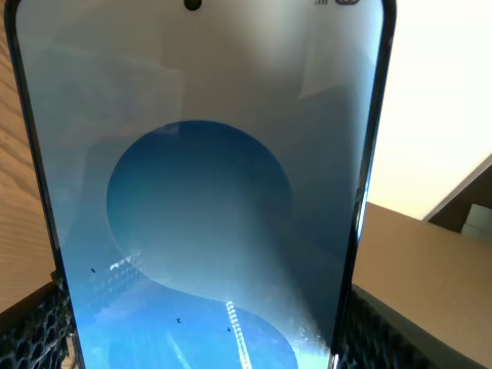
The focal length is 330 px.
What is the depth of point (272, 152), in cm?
7.1
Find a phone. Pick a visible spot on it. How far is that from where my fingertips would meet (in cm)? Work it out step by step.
Where the fingertips would meet: pixel (202, 302), depth ≈ 9.5 cm
Phone: pixel (201, 101), depth ≈ 6.9 cm
Ahead = object depth - fingertip depth = 6.9 - 9.5 = -2.6 cm
Right of the fingertips ≈ 0.0 cm
Down from the fingertips ≈ -5.1 cm
Distance = sqrt(ahead^2 + right^2 + down^2) = sqrt((-2.6)^2 + 0.0^2 + (-5.1)^2) = 5.7 cm
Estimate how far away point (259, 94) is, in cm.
6.7
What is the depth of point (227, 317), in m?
0.087
